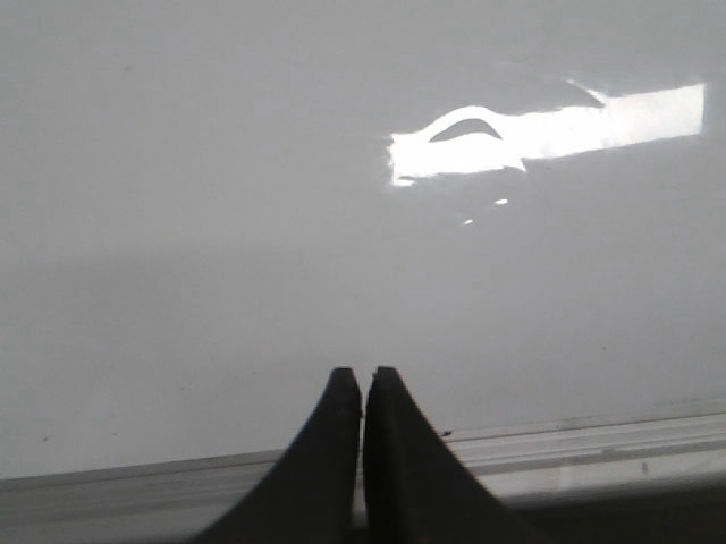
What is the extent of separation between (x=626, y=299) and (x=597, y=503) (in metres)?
0.062

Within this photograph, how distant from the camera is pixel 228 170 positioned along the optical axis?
0.582ft

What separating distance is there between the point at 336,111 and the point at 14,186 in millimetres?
100

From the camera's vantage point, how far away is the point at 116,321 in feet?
0.551

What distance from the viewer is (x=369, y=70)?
178 millimetres

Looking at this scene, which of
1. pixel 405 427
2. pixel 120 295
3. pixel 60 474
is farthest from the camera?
pixel 120 295

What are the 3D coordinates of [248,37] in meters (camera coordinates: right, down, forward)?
(-0.037, -0.068, 0.181)

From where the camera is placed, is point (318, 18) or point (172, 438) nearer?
point (172, 438)

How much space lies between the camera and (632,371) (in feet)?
0.546

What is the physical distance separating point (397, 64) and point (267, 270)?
0.253 feet

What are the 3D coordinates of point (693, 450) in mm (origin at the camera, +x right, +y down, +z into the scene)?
(83, 50, 141)

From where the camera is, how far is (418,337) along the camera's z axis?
0.551 feet

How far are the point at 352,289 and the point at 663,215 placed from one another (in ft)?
0.329

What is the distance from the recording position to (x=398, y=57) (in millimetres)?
179

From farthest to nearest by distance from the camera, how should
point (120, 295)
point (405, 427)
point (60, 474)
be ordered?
point (120, 295) → point (60, 474) → point (405, 427)

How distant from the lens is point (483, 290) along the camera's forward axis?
0.171 m

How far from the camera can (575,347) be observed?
0.548ft

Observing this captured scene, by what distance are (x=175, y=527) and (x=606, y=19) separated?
0.193 m

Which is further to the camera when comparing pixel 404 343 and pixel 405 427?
pixel 404 343

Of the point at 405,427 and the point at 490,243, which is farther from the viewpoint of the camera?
the point at 490,243

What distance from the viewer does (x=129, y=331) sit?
0.167 meters

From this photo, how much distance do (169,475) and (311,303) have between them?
0.194ft

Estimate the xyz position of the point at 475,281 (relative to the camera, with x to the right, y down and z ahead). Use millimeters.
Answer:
(34, 10, 172)
